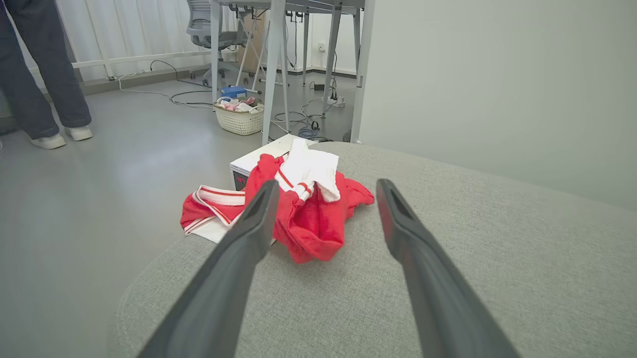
- From this vantage point, how far off is the basket? Tell me briefly.
- Looks like 134.6 cm.
- Quick check: how far is the spot at [258, 103] from the spot at [562, 182]? Tell me briefly.
- ~140.2 cm
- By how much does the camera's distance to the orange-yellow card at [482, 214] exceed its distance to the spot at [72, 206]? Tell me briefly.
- I can't spot any orange-yellow card.
